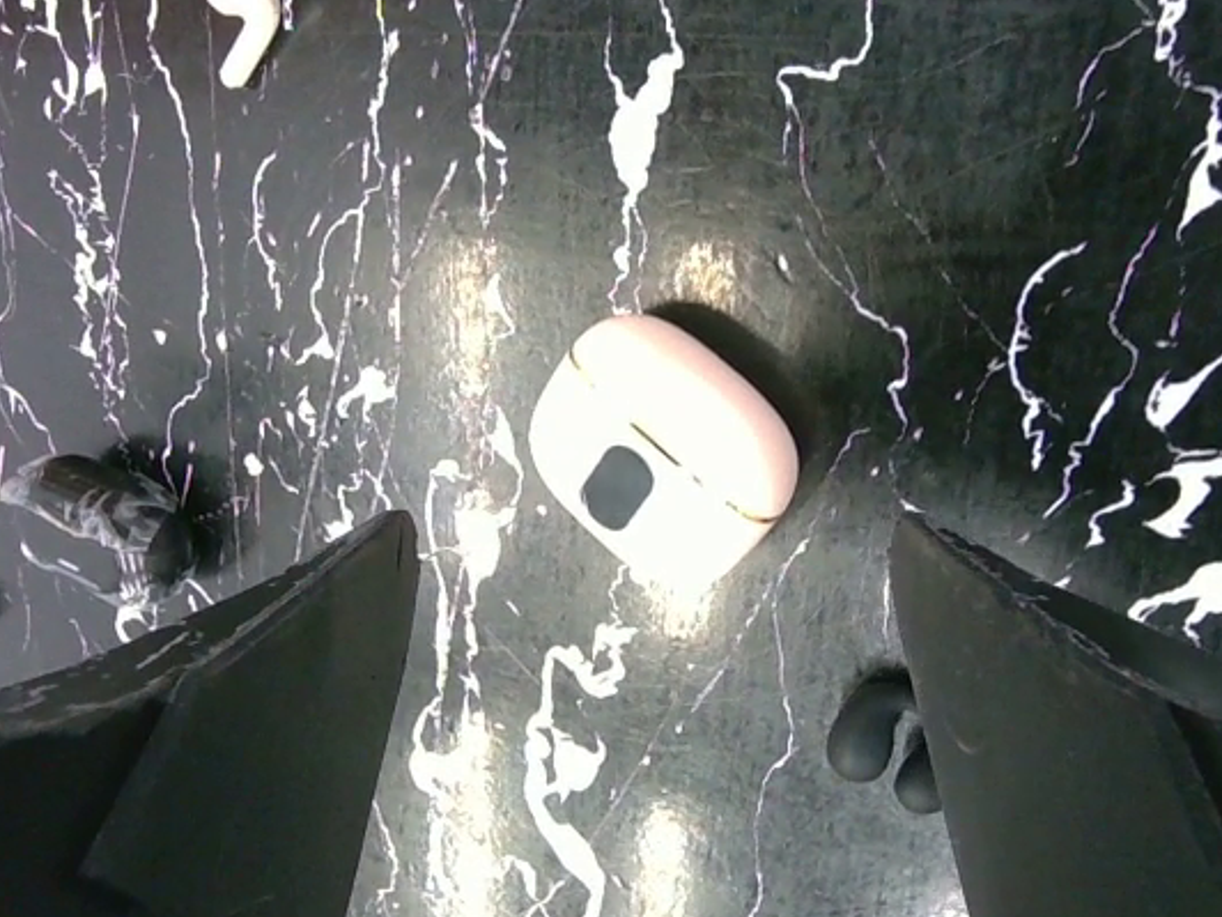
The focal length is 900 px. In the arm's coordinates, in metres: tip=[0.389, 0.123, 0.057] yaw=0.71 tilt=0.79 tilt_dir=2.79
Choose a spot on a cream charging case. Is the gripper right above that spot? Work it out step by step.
Cream charging case: at (664, 456)
Going straight down, the gripper lands at: (700, 492)
Offset right in the image ≈ -0.007 m
Offset up in the image ≈ 0.006 m
Image right, in the arm's axes = (cos(yaw), sin(yaw)) = (cos(0.71), sin(0.71)) = (0.758, 0.652)
Image up, in the arm's axes = (-sin(yaw), cos(yaw)) = (-0.652, 0.758)
Move = offset right × image right + offset up × image up = -0.007 × (0.758, 0.652) + 0.006 × (-0.652, 0.758) = (-0.009, 0.000) m
Goal = tip + move = (0.389, 0.123) + (-0.009, 0.000) = (0.380, 0.123) m
Distance to move = √((-0.009)² + 0.000²) = 0.009 m
Lined up (within 0.02 m)? 0.009 < 0.02, so yes
